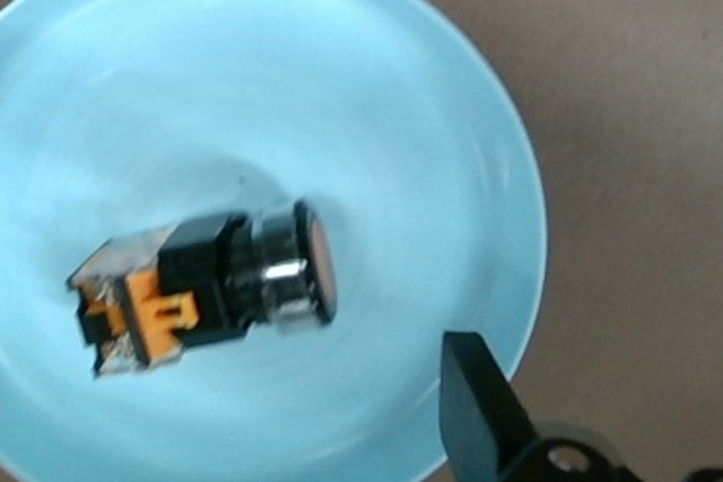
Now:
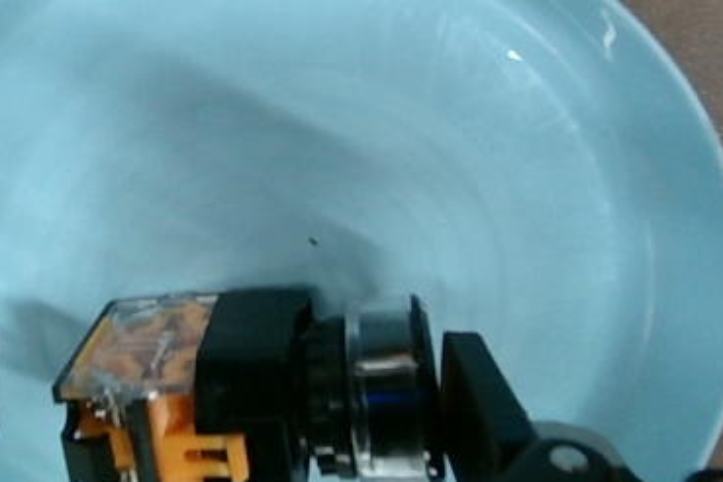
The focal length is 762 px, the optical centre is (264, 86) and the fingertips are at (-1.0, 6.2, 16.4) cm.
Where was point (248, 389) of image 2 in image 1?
[191, 264]
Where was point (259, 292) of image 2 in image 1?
[205, 218]
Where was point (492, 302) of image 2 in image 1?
[377, 211]
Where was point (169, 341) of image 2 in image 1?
[143, 250]
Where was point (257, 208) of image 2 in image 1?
[200, 159]
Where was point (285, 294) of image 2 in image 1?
[222, 216]
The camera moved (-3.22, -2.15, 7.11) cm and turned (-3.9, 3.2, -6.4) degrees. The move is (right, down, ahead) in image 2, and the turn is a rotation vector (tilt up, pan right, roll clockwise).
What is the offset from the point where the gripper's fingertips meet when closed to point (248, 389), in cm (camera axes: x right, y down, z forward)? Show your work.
Same point in image 1: (191, 264)
Lens distortion: small
Corrected for the turn = (191, 264) rotated by (3.9, -3.2, 6.4) degrees = (133, 200)
Disparity in y = 200 - 389 = -189 px
Pixels from centre = 200 - 86 = 114 px
Depth = (focal length · move down - pixels from centre · move ahead) / disparity = (762 · (-2.15) - 114 · 7.11) / (-189) = (-1638.3 - 810.54) / (-189) = -2448.84 / (-189) = 13.0 cm
Right of the camera = (x - centre x) · depth / focal length = (248 - 264) · 13.0 / 762 = -0.3 cm
Down from the camera = (y - centre y) · depth / focal length = (389 - 86) · 13.0 / 762 = 5.2 cm
From the fingertips = (right, down, depth) - fingertips = (-0.3, 5.2, 13.0) - (-1.0, 6.2, 16.4) = (0.7, -1.0, -3.4) cm
Would the fingertips close on that exact spot? maybe
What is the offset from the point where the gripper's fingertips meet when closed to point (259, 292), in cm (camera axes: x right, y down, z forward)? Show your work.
Same point in image 1: (205, 218)
Lens distortion: small
Corrected for the turn = (205, 218) rotated by (3.9, -3.2, 6.4) degrees = (151, 156)
Disparity in y = 156 - 292 = -136 px
Pixels from centre = 156 - 86 = 70 px
Depth = (focal length · move down - pixels from centre · move ahead) / disparity = (762 · (-2.15) - 70 · 7.11) / (-136) = (-1638.3 - 497.7) / (-136) = -2136 / (-136) = 15.7 cm
Right of the camera = (x - centre x) · depth / focal length = (259 - 264) · 15.7 / 762 = -0.1 cm
Down from the camera = (y - centre y) · depth / focal length = (292 - 86) · 15.7 / 762 = 4.2 cm
From the fingertips = (right, down, depth) - fingertips = (-0.1, 4.2, 15.7) - (-1.0, 6.2, 16.4) = (0.9, -2.0, -0.7) cm
Would the fingertips close on that exact spot? no
